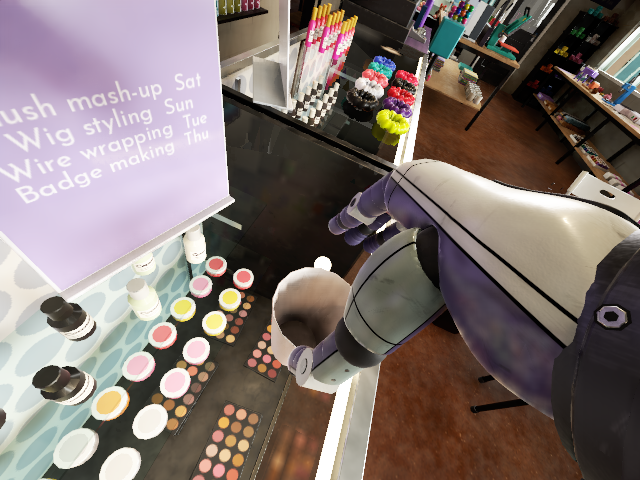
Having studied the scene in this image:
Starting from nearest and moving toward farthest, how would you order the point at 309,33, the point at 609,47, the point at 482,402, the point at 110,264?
the point at 110,264 → the point at 309,33 → the point at 482,402 → the point at 609,47

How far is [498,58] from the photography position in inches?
120.98

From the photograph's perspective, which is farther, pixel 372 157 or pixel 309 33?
pixel 309 33

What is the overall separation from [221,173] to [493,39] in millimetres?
4276

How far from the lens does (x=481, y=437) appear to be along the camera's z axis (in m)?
1.213

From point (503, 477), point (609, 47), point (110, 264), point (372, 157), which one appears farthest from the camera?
point (609, 47)

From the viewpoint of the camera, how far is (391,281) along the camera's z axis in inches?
3.21

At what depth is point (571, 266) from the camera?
4.7 centimetres

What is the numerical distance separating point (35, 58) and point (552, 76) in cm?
804.3

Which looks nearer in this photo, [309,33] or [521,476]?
[309,33]

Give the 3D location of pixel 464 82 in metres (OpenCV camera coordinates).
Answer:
(2.245, -2.447, 4.033)

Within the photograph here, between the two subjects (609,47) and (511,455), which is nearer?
(511,455)

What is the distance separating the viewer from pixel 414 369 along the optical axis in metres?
1.321

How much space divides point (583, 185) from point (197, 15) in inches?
85.14

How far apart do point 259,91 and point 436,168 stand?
22.75 inches

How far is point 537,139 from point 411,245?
6044 mm

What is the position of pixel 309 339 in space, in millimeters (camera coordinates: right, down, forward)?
(-11, 105, 273)

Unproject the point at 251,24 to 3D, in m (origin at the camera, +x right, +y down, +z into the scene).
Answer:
(-0.684, -2.152, 2.592)

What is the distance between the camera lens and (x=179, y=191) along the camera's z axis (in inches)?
11.09

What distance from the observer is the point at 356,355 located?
9.7cm

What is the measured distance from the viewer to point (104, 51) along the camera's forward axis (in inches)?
6.69

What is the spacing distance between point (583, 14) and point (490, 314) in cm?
798.2

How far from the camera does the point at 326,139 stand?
54.1 cm
